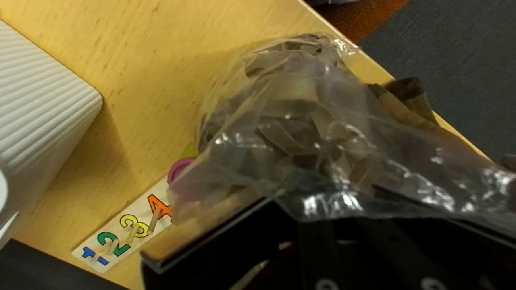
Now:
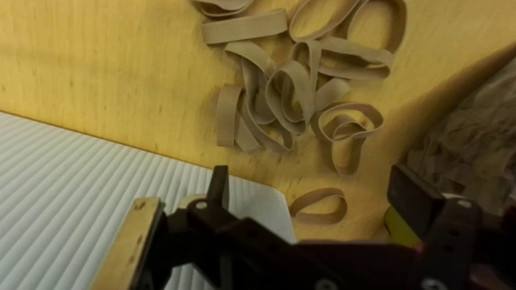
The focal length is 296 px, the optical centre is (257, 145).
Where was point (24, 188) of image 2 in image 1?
out of view
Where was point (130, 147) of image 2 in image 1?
out of view
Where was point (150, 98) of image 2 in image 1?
out of view
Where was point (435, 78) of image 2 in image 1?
[234, 41]
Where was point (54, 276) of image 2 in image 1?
out of view
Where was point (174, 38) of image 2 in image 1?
out of view
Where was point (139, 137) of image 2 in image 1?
out of view
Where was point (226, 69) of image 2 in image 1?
out of view
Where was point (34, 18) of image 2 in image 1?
out of view
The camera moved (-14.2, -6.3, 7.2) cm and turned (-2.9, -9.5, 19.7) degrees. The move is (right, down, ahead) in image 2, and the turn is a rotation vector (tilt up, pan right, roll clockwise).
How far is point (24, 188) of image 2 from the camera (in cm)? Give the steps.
In image 1: out of view, so can't triangulate
Estimated depth: about 16.8 cm
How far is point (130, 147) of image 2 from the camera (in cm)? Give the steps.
In image 1: out of view, so can't triangulate
Estimated depth: about 24.3 cm
